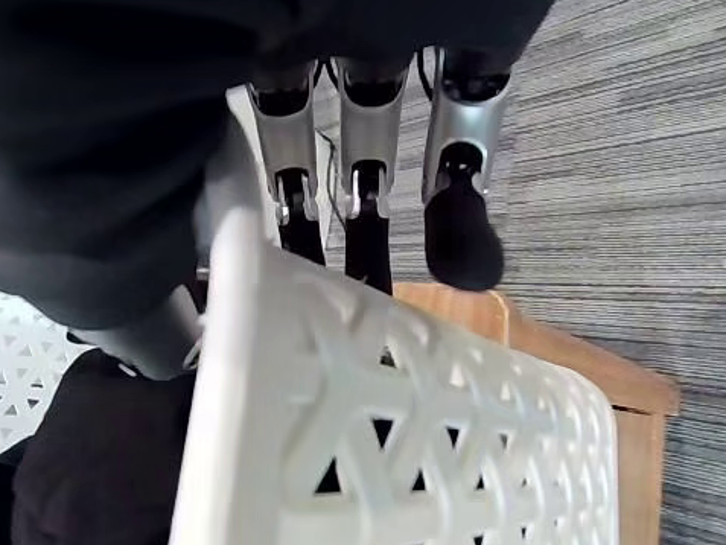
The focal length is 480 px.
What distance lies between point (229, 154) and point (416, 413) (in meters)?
0.062

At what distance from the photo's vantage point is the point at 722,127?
0.615 metres

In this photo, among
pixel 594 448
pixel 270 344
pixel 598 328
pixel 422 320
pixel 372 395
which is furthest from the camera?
pixel 598 328

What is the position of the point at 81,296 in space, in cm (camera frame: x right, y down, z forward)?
(-4.3, 0.4, 6.9)

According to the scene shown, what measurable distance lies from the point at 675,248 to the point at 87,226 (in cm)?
68.5

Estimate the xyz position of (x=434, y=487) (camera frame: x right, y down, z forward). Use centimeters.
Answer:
(1.5, 4.5, 10.4)

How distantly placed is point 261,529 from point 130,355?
52 millimetres

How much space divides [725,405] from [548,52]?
0.521 meters

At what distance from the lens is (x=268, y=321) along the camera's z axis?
2.51 inches

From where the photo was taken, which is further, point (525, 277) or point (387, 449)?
point (525, 277)

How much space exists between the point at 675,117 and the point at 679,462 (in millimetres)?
401

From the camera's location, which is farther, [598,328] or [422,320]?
[598,328]

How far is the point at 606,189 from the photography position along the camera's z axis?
26.74 inches

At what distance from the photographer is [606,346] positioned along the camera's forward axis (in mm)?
642

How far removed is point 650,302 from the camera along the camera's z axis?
2.045 ft

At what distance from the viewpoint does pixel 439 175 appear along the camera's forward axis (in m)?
0.118

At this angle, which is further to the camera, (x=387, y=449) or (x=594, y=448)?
(x=594, y=448)

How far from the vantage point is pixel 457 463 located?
11.3cm

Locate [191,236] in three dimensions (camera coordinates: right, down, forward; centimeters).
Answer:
(-2.7, -0.6, 7.2)

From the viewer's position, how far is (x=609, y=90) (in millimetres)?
703

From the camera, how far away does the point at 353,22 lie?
0.066m

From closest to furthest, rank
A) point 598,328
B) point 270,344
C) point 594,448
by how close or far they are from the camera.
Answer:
1. point 270,344
2. point 594,448
3. point 598,328

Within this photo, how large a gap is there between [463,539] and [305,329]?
7.4cm
